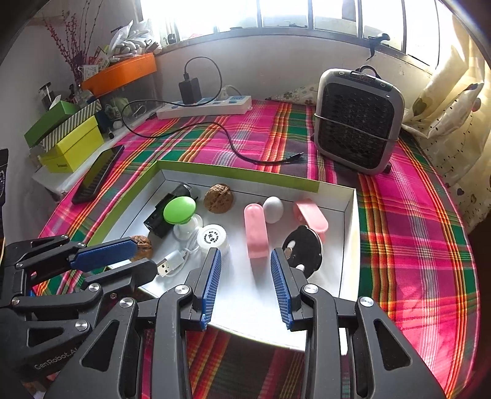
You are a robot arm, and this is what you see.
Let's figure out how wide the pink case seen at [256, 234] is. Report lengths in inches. About 0.7 in.
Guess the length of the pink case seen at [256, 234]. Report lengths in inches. About 1.9 in.
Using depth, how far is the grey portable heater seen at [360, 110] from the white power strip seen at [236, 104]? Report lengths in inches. About 11.0 in.
